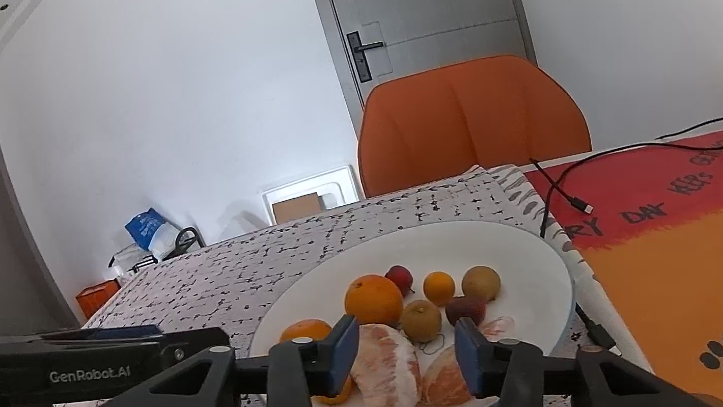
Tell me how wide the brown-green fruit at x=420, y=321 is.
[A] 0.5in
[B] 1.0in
[B]
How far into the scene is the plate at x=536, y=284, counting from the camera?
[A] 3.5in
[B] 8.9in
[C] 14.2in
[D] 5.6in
[B]
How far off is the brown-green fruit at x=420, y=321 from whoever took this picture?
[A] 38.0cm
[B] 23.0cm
[B]
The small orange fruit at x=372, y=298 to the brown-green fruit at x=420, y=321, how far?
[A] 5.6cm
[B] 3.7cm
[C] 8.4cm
[B]
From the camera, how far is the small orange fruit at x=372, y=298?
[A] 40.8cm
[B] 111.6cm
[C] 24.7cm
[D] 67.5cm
[C]
